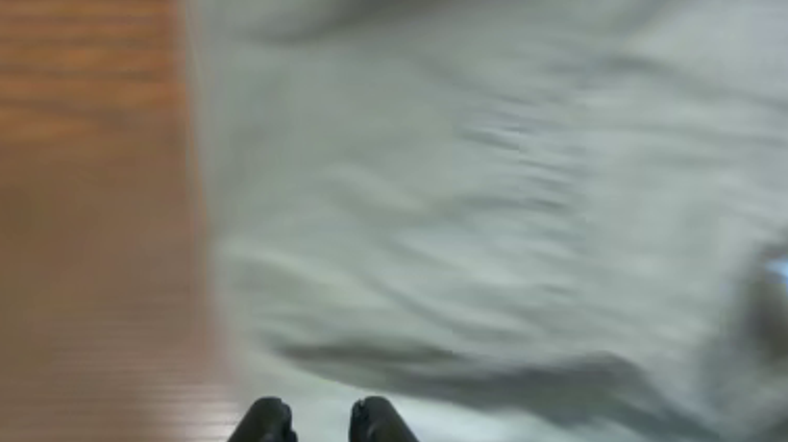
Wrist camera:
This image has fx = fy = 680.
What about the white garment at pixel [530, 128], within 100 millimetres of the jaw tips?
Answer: nope
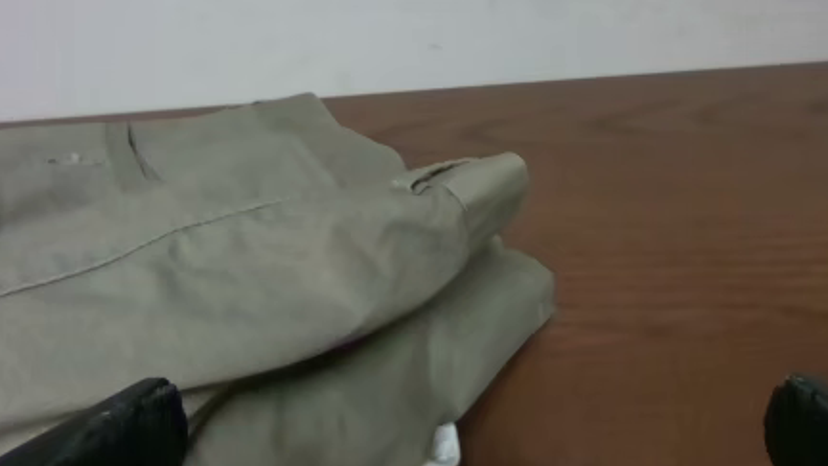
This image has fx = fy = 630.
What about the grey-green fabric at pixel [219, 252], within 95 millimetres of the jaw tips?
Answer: nope
